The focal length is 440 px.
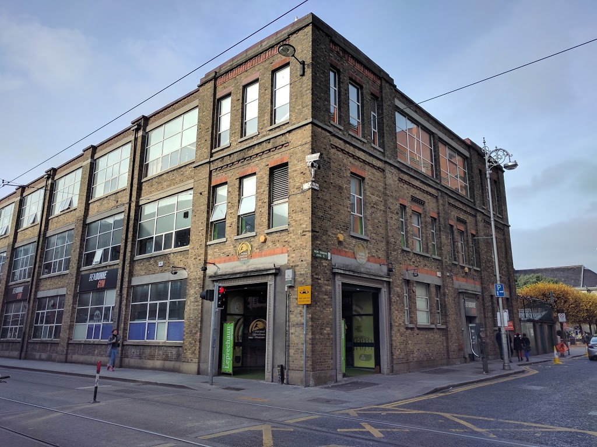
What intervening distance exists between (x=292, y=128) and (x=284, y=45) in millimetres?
2734

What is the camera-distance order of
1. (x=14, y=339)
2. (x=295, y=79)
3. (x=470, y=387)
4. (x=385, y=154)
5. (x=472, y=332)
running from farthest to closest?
(x=14, y=339)
(x=472, y=332)
(x=385, y=154)
(x=295, y=79)
(x=470, y=387)

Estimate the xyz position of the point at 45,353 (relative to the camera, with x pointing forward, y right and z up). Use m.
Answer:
(25.20, -14.68, -7.52)

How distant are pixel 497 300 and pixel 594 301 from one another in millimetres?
42849

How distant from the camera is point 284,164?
1569cm

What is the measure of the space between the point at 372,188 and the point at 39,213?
24.5 metres

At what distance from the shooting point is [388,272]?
17250 mm

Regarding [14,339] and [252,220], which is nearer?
[252,220]

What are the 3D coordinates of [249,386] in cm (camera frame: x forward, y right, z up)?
(1330, -151, -498)

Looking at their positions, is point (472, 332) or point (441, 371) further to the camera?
point (472, 332)

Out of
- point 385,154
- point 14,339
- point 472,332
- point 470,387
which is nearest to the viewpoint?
point 470,387

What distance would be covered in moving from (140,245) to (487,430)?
18.2m

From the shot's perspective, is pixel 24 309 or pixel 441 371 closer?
pixel 441 371

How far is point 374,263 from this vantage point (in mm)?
16703

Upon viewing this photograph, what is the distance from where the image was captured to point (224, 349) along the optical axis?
53.7 ft

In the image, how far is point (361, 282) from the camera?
15.8 meters

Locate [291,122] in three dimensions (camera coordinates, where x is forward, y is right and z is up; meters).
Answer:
(15.47, -0.24, 3.60)

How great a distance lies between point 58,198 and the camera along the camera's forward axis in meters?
29.0

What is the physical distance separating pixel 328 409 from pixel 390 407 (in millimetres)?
1495

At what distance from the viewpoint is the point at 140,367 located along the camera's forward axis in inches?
756

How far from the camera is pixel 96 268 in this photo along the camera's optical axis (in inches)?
923

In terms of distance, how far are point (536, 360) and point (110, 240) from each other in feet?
81.2

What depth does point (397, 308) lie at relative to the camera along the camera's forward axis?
1742 cm
